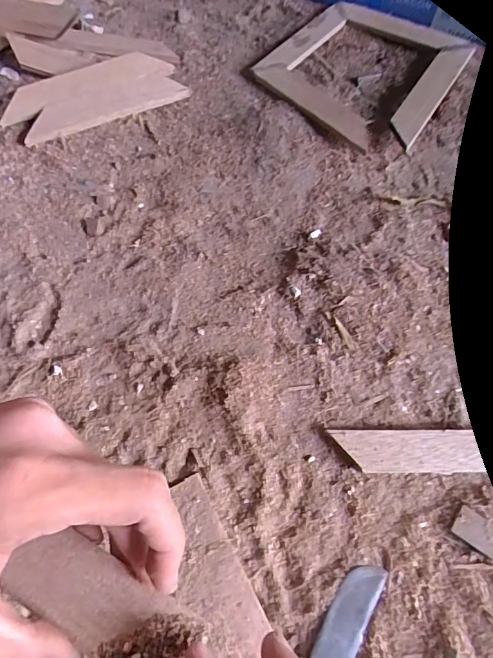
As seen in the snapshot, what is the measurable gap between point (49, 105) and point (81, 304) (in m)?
0.26

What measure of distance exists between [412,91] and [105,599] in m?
0.58

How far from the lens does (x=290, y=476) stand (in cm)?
36.3

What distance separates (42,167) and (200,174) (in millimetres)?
188

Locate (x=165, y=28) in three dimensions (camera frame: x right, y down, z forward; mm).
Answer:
(-114, -423, 601)

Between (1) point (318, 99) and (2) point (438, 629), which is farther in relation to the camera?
(1) point (318, 99)

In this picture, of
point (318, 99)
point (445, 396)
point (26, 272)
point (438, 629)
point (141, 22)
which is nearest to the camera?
point (438, 629)

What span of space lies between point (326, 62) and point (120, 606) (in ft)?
2.08

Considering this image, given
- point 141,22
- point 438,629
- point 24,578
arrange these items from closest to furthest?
1. point 24,578
2. point 438,629
3. point 141,22

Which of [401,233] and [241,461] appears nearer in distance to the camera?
[241,461]

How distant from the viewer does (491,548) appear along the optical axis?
345 mm

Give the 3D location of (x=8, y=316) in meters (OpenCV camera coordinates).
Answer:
(-0.238, -0.013, 0.428)

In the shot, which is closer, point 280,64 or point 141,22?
point 280,64

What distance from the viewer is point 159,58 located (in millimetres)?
551

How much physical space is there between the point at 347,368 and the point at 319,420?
0.06 metres

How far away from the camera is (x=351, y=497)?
359 millimetres

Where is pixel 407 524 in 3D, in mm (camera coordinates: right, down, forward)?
(133, 162, 354)

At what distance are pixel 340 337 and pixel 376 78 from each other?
365mm

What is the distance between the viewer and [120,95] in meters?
0.52

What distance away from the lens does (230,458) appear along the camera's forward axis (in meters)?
0.36

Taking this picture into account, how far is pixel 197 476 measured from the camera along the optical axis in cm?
35.8

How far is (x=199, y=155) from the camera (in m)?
0.50

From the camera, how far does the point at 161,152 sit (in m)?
0.50
